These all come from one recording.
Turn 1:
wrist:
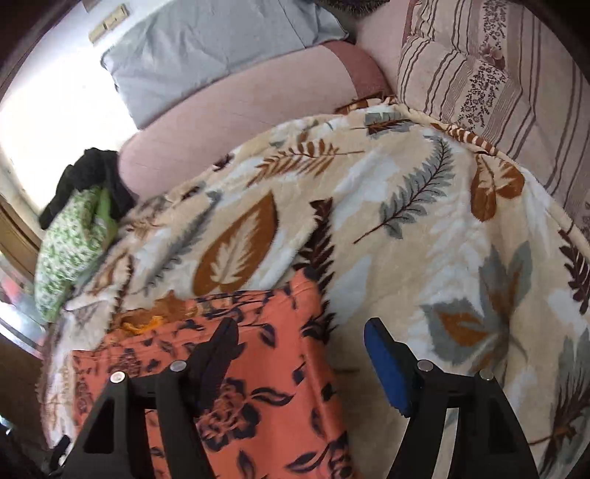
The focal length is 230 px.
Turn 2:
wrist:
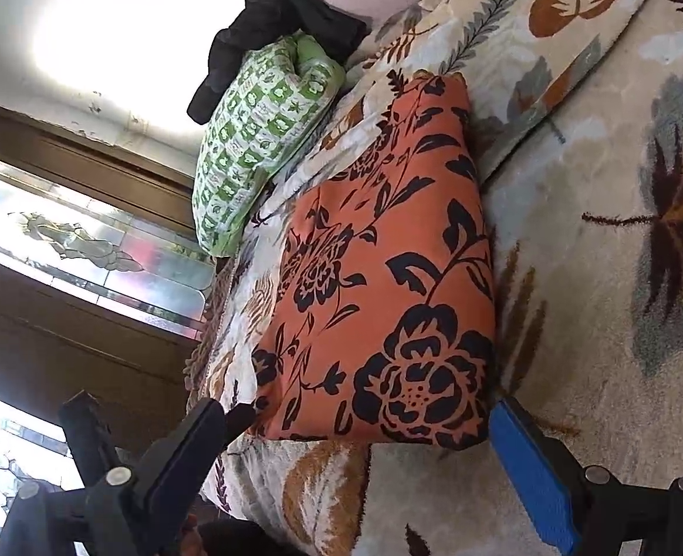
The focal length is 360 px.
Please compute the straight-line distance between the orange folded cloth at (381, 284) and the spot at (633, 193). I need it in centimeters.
14.8
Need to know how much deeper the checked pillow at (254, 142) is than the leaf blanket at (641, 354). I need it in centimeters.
50.8
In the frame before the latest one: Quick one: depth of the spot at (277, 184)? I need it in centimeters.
32.7
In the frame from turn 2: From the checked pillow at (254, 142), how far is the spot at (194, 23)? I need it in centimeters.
57.4
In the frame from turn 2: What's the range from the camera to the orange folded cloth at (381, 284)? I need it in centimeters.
20.5
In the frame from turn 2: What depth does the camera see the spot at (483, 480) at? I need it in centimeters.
14.5
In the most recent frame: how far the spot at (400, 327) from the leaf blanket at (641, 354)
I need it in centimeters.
11.1
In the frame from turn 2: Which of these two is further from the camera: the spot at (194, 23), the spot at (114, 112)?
spot at (114, 112)
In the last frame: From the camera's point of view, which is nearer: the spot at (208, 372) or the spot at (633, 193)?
spot at (633, 193)
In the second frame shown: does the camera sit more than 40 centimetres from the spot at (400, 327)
No.
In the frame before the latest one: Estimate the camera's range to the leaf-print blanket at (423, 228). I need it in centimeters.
20.3
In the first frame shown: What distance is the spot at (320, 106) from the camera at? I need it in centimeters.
38.8
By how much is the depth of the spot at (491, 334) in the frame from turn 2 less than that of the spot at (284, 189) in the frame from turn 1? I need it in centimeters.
15.7
